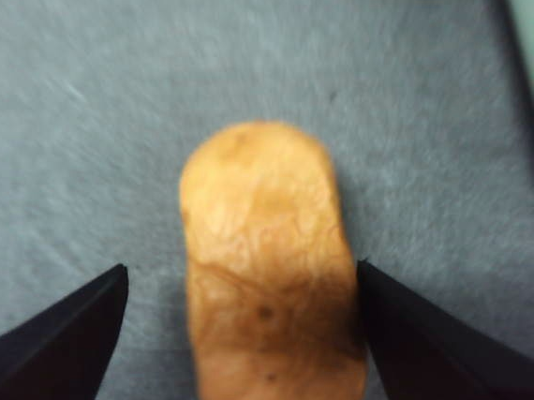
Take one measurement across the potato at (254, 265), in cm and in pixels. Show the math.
True span ≈ 4.1 cm
Endpoints: (187, 270), (352, 258)
Span in the image = √((352 − 187)² + (270 − 258)²) = 165 px
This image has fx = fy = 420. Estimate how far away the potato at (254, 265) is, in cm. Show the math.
Depth = focal length × true span / span in the image = 420 × 4.1 / 165 = 10.4 cm
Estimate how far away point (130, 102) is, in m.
0.16
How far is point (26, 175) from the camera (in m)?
0.16
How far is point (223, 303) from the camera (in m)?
0.10
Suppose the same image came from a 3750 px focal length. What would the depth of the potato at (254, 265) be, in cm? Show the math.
Depth = focal length × true span / span in the image = 3750 × 4.1 / 165 = 93.2 cm
